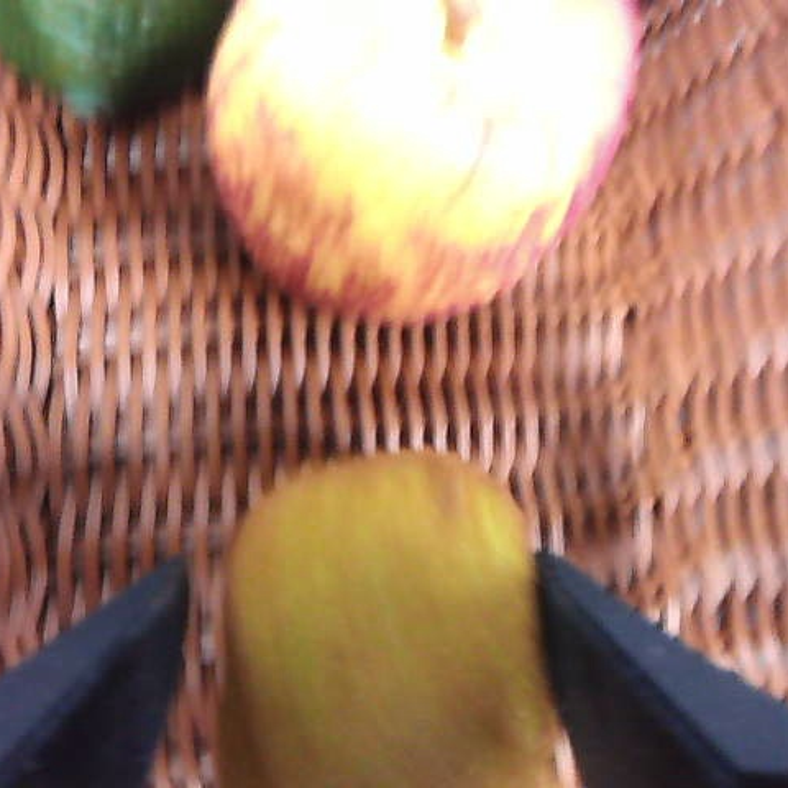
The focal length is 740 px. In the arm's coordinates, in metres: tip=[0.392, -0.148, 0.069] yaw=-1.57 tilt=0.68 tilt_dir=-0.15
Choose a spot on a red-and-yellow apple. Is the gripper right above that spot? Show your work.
Red-and-yellow apple: at (419, 148)
Spot straight below the gripper: (369, 574)
Error right in the image ≈ 0.003 m
Error up in the image ≈ 0.056 m
Image right, in the arm's axes = (cos(yaw), sin(yaw)) = (cos(-1.57), sin(-1.57)) = (0.001, -1.000)
Image up, in the arm's axes = (-sin(yaw), cos(yaw)) = (1.000, 0.001)
Move = error right × image right + error up × image up = 0.003 × (0.001, -1.000) + 0.056 × (1.000, 0.001) = (0.056, -0.003) m
Goal = tip + move = (0.392, -0.148) + (0.056, -0.003) = (0.448, -0.151) m
Length of the move = √(0.056² + (-0.003)²) = 0.056 m
Lined up (within 0.02 m)? 0.056 ≥ 0.02, so no
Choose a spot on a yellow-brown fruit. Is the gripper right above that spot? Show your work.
Yellow-brown fruit: at (384, 632)
Spot straight below the gripper: (369, 574)
Error right in the image ≈ 0.000 m
Error up in the image ≈ -0.009 m
Image right, in the arm's axes = (cos(yaw), sin(yaw)) = (cos(-1.57), sin(-1.57)) = (0.001, -1.000)
Image up, in the arm's axes = (-sin(yaw), cos(yaw)) = (1.000, 0.001)
Move = error right × image right + error up × image up = 0.000 × (0.001, -1.000) + (-0.009) × (1.000, 0.001) = (-0.009, 0.000) m
Goal = tip + move = (0.392, -0.148) + (-0.009, 0.000) = (0.383, -0.148) m
Length of the move = √((-0.009)² + 0.000²) = 0.009 m
Lined up (within 0.02 m)? 0.009 < 0.02, so yes
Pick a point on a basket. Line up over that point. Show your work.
Basket: at (25, 426)
Spot straight below the gripper: (369, 574)
Error right in the image ≈ -0.064 m
Error up in the image ≈ 0.030 m
Image right, in the arm's axes = (cos(yaw), sin(yaw)) = (cos(-1.57), sin(-1.57)) = (0.001, -1.000)
Image up, in the arm's axes = (-sin(yaw), cos(yaw)) = (1.000, 0.001)
Move = error right × image right + error up × image up = -0.064 × (0.001, -1.000) + 0.030 × (1.000, 0.001) = (0.030, 0.064) m
Goal = tip + move = (0.392, -0.148) + (0.030, 0.064) = (0.422, -0.084) m
Length of the move = √(0.030² + 0.064²) = 0.071 m
Lined up to begin with (within 0.02 m)? 0.071 ≥ 0.02, so no
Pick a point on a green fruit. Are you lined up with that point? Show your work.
Green fruit: at (96, 50)
Spot straight below the gripper: (369, 574)
Error right in the image ≈ -0.050 m
Error up in the image ≈ 0.092 m
Image right, in the arm's axes = (cos(yaw), sin(yaw)) = (cos(-1.57), sin(-1.57)) = (0.001, -1.000)
Image up, in the arm's axes = (-sin(yaw), cos(yaw)) = (1.000, 0.001)
Move = error right × image right + error up × image up = -0.050 × (0.001, -1.000) + 0.092 × (1.000, 0.001) = (0.092, 0.050) m
Goal = tip + move = (0.392, -0.148) + (0.092, 0.050) = (0.484, -0.098) m
Length of the move = √(0.092² + 0.050²) = 0.105 m
Lined up (within 0.02 m)? 0.105 ≥ 0.02, so no
